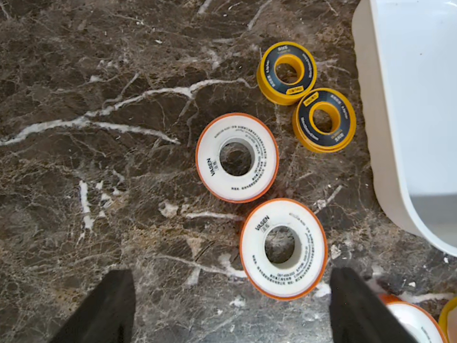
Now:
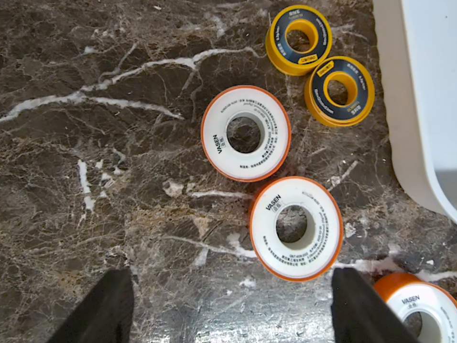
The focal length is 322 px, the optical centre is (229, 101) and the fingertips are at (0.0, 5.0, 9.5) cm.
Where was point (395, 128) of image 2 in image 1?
[375, 155]
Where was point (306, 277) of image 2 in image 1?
[293, 296]
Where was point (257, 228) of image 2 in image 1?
[247, 247]
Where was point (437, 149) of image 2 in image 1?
[413, 174]
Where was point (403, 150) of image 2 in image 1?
[382, 175]
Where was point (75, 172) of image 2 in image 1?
[77, 192]
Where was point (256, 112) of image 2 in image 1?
[247, 138]
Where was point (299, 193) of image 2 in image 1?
[287, 214]
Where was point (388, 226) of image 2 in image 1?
[372, 248]
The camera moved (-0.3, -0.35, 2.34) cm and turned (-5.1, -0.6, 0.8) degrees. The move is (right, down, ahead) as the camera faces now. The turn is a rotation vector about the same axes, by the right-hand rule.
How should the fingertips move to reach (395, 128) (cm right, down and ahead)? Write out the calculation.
In image 1: (375, 155)
Lens distortion: small
Corrected for the turn = (375, 155) rotated by (5.1, 0.6, -0.8) degrees = (378, 124)
Disparity in x = 378 − 395 = -17 px
Pixels from centre = 378 − 229 = 149 px
Depth = (focal length × move right − pixels from centre × move ahead) ÷ disparity = (322 × (-0.3) − 149 × 2.34) ÷ (-17) = (-96.6 − 348.66) ÷ (-17) = -445.26 ÷ (-17) = 26.2 cm
Right of the camera = (x − centre x) × depth ÷ focal length = (395 − 229) × 26.2 ÷ 322 = 13.5 cm
Down from the camera = (y − centre y) × depth ÷ focal length = (128 − 101) × 26.2 ÷ 322 = 2.2 cm
Offset = (right, down, depth) − fingertips = (13.5, 2.2, 26.2) − (0.0, 5.0, 9.5) = (13.5, -2.8, 16.7) cm
Would the fingertips close on that exact spot? no
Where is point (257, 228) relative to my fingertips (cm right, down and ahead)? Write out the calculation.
In image 1: (247, 247)
Lens distortion: small, but non-square pixels can throw off triangulation
Depth ≈ 24.4 cm
Right of the camera ≈ 2.1 cm
Down from the camera ≈ 9.0 cm
Offset = (right, down, depth) − fingertips = (2.1, 9.0, 24.4) − (0.0, 5.0, 9.5) = (2.1, 4.0, 14.9) cm
Would the fingertips close on that exact spot? no
